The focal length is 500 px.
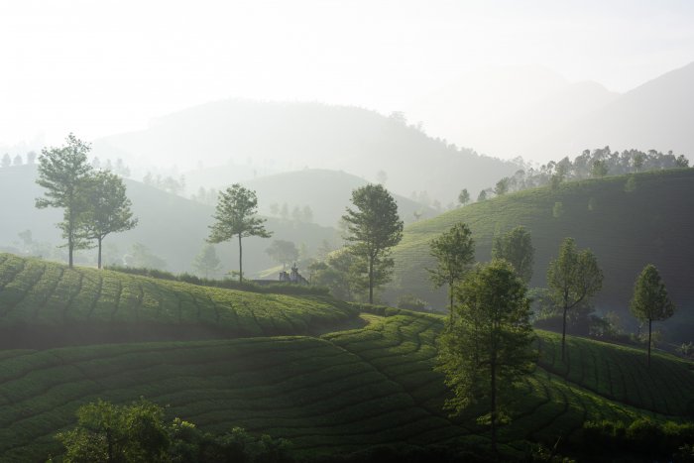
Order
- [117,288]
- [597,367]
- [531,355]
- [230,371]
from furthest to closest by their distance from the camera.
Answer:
1. [597,367]
2. [117,288]
3. [230,371]
4. [531,355]

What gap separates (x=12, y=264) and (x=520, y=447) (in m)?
53.0

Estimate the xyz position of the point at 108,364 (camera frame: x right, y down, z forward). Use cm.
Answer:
(-1883, 1049, 3950)

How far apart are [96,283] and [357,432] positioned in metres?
34.7

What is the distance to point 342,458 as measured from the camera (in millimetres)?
32312

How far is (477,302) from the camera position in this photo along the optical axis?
36781 mm

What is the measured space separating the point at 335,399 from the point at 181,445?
600 inches

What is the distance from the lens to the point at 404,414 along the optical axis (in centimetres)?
4050

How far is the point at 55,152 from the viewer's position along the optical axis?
64250 mm

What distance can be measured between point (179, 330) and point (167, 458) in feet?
84.8

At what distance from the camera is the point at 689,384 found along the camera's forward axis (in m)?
67.8

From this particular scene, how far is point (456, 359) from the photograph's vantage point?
37188 mm

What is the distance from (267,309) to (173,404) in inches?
916

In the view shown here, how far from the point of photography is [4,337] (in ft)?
137

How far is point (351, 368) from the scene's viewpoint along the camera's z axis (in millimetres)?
46469

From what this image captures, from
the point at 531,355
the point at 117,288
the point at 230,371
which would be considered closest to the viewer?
the point at 531,355

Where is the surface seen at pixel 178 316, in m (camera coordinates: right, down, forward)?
(-17.11, 8.68, 50.94)

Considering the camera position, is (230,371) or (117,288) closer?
(230,371)

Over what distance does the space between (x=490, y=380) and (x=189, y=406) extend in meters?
22.8

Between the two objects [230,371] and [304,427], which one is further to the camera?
[230,371]

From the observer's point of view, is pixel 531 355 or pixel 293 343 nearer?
pixel 531 355

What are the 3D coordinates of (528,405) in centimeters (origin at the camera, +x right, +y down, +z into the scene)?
(1650, 1574, 4538)

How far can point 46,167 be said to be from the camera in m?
64.1
